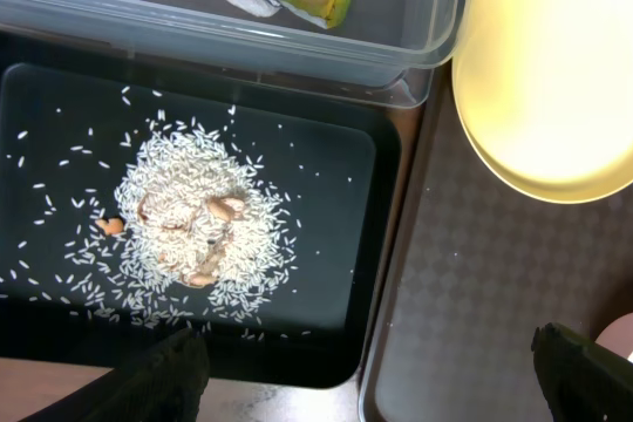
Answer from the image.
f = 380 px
[request] How far left or right of the fingertips is the black tray at column 48, row 76 (inches)? Reply in plain English.
[reply] Looks like 8.2 in left.
[request] How far is the black tray at column 48, row 76 from the tool's pointing line, up or down, in the wrist camera image (inches)? Reply in plain English.
[reply] It's 1.7 in up.
[request] Looking down the gripper's axis, how far ahead of the tips is the black tray at column 48, row 76 (inches)? Reply in plain English.
[reply] Estimated 7.4 in.
